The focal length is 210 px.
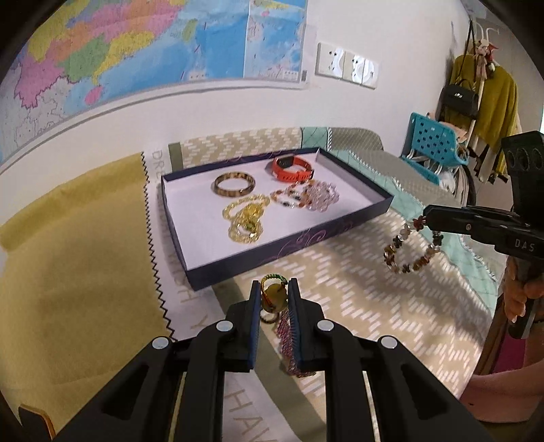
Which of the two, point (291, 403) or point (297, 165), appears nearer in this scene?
point (291, 403)

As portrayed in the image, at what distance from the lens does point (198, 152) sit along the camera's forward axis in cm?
34.9

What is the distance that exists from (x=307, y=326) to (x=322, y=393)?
9.5 cm

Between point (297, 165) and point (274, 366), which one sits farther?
point (297, 165)

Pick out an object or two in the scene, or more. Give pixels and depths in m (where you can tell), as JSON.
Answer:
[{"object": "green-red cord", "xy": [273, 295]}, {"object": "beige patterned cloth", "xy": [374, 299], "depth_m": 0.186}, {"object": "blue basket", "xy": [432, 143], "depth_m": 0.625}, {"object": "dark blue tray", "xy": [258, 261], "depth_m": 0.199}, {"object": "orange watch", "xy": [292, 168]}, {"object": "brown stone bracelet", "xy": [410, 250]}]

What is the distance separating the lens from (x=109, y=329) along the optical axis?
5.23 inches

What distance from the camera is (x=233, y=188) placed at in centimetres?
30.1

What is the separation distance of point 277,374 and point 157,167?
364mm

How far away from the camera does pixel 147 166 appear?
31.2 centimetres

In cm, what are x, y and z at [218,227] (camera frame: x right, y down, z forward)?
(-6.3, -0.8, 23.9)

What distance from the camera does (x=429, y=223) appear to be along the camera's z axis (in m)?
0.14

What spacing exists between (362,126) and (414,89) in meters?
0.40

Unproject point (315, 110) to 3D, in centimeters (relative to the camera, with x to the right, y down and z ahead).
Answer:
(10.5, -30.8, 44.2)

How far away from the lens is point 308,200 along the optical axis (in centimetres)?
29.0

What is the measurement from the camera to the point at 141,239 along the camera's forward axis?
0.22 meters

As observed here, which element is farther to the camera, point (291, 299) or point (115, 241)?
point (115, 241)

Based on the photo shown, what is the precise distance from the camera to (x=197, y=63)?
0.25 metres

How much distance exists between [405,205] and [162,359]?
1.294 feet
